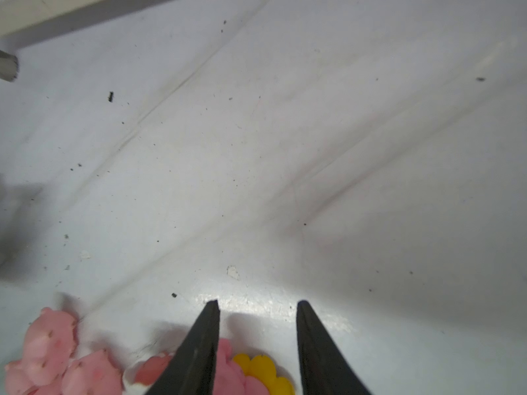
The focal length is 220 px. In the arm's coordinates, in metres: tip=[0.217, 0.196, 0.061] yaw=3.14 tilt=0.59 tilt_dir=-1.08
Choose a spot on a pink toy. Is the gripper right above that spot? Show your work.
Pink toy: at (49, 346)
Going straight down, the gripper lands at: (277, 273)
Gap right in the picture ≈ -0.175 m
Gap up in the picture ≈ -0.060 m
Picture right, in the arm's axes = (cos(yaw), sin(yaw)) = (cos(3.14), sin(3.14)) = (-1.000, 0.002)
Picture up, in the arm's axes = (-sin(yaw), cos(yaw)) = (-0.002, -1.000)
Move = gap right × picture right + gap up × picture up = -0.175 × (-1.000, 0.002) + (-0.060) × (-0.002, -1.000) = (0.175, 0.060) m
Goal = tip + move = (0.217, 0.196) + (0.175, 0.060) = (0.392, 0.256) m
Length of the move = √(0.175² + 0.060²) = 0.185 m
Lined up (within 0.02 m)? 0.185 ≥ 0.02, so no
